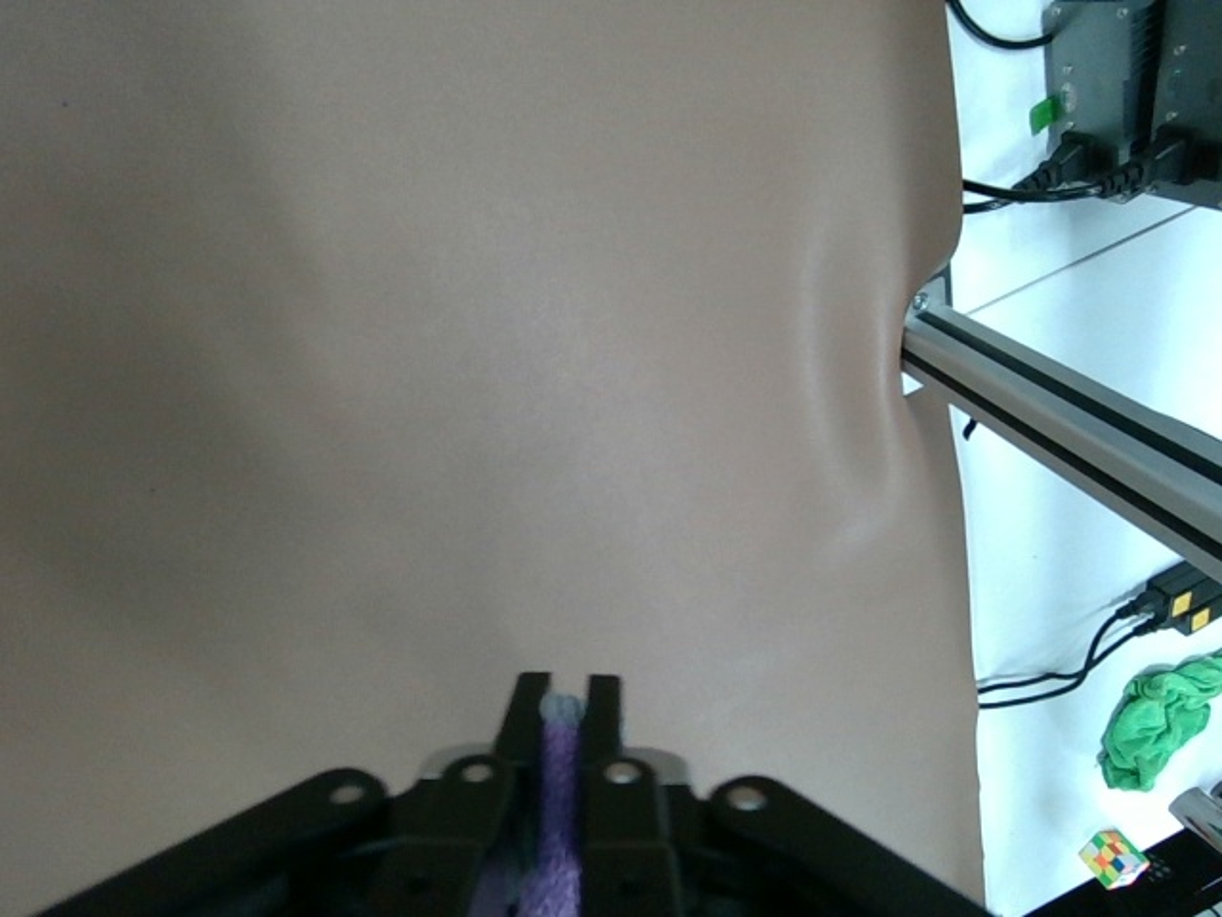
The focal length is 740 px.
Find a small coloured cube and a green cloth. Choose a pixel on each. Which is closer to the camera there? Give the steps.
Small coloured cube: at (1114, 860), depth ≈ 91.8 cm
Green cloth: at (1158, 726), depth ≈ 80.6 cm
Comparison: 80.6 < 91.8
Closer: green cloth
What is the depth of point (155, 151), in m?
0.33
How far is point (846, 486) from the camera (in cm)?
56.1
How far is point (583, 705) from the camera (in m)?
0.15
